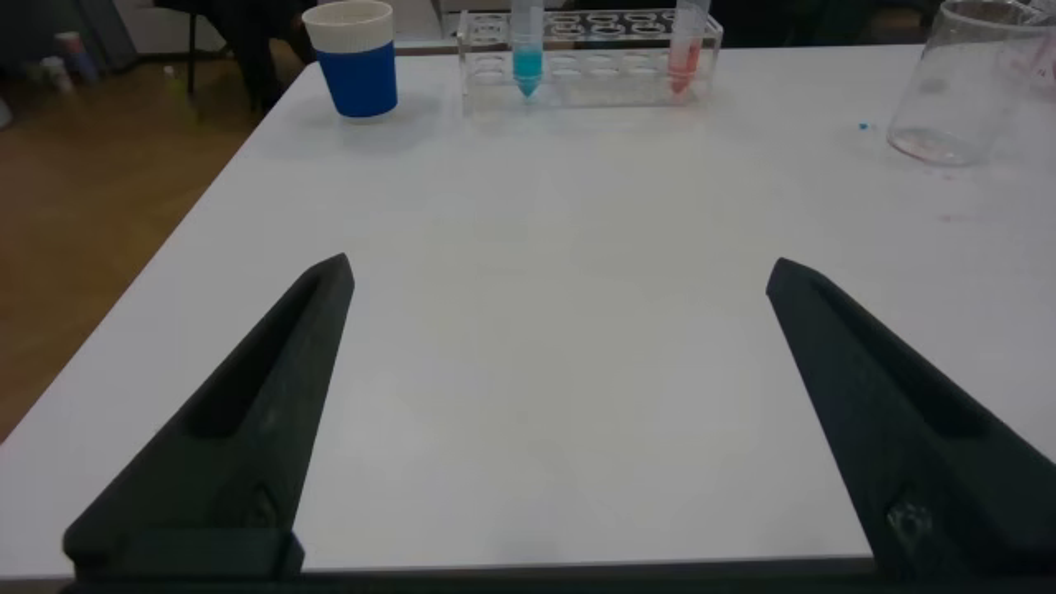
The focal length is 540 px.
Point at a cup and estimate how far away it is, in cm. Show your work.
Location: (350, 25)
Endpoints: (320, 61), (394, 57)
Size in pixels = sqrt((394 - 320)^2 + (61 - 57)^2) = 74 px
Actual size ≈ 6.3 cm
Depth = focal length * actual size / size in pixels = 540 * 6.3 / 74 = 46.0 cm
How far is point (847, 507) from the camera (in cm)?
22.7
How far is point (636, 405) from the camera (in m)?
0.268
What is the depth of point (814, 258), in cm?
34.7
